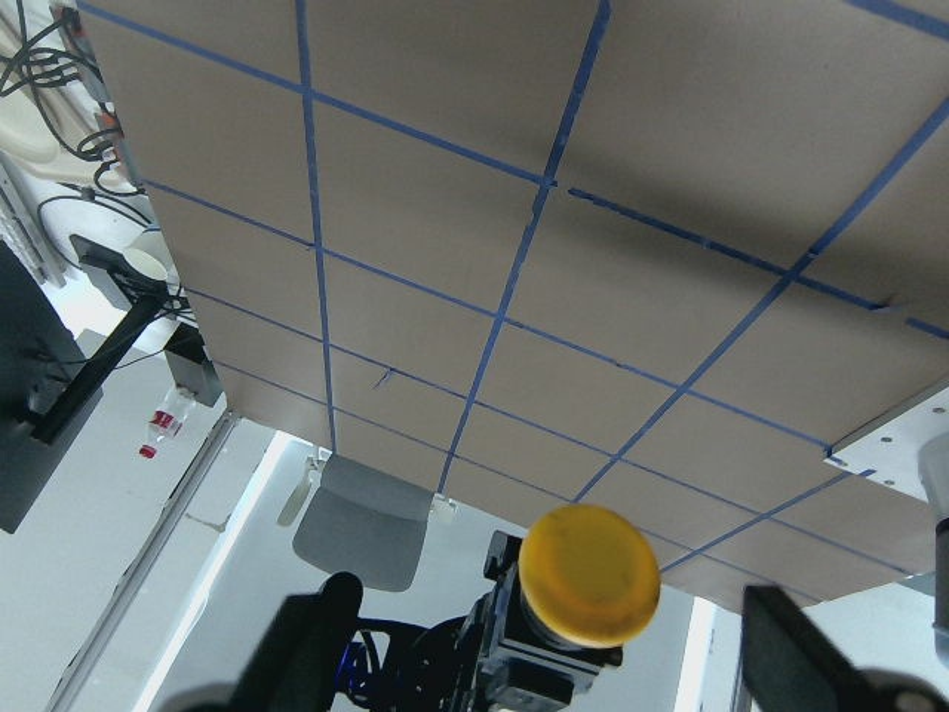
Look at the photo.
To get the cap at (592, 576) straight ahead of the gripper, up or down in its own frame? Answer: down
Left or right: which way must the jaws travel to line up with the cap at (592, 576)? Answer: right
